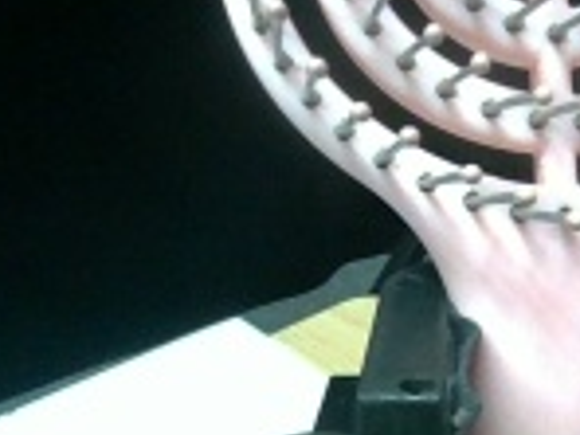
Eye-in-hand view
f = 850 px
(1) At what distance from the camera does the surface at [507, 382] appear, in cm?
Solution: 8.5
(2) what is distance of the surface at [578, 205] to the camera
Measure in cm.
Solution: 8.0
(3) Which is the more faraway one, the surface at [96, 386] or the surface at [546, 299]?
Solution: surface at [96, 386]
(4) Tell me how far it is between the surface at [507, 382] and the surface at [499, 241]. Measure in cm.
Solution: 1.5
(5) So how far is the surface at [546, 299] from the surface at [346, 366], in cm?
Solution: 38.7
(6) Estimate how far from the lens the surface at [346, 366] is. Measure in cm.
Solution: 46.3
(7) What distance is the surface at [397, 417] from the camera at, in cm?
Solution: 7.0
